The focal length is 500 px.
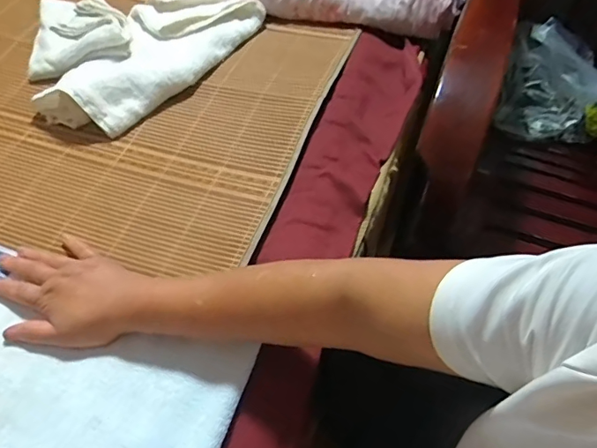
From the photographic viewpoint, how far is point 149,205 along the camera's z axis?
0.619m

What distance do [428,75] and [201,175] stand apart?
0.384 metres

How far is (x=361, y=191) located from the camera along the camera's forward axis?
0.622 m

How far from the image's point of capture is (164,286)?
476mm

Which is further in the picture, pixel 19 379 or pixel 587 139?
pixel 587 139

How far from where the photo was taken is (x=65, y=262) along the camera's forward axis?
547 mm

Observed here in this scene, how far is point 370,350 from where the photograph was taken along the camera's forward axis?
1.359ft

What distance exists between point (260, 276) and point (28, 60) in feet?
1.875

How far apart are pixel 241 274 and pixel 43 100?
41.8cm

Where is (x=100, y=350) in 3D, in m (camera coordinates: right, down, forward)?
(-0.194, 0.124, 0.494)

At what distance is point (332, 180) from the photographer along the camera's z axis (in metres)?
0.624

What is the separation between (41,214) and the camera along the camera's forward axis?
0.616m

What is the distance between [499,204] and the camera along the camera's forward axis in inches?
29.92

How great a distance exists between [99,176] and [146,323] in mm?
258

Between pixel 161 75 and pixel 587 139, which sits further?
pixel 587 139

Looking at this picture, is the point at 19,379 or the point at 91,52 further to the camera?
the point at 91,52

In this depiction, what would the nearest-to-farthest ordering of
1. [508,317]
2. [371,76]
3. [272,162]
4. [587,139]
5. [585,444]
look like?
1. [585,444]
2. [508,317]
3. [272,162]
4. [371,76]
5. [587,139]

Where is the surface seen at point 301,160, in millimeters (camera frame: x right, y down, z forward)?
(4, -80, 644)

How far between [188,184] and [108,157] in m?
0.121

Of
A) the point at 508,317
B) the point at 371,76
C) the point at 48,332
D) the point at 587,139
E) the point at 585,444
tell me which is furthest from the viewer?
the point at 587,139

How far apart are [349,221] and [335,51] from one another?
282 millimetres

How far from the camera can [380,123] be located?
27.19 inches

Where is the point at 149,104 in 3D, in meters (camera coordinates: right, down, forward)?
(-0.201, -0.160, 0.700)
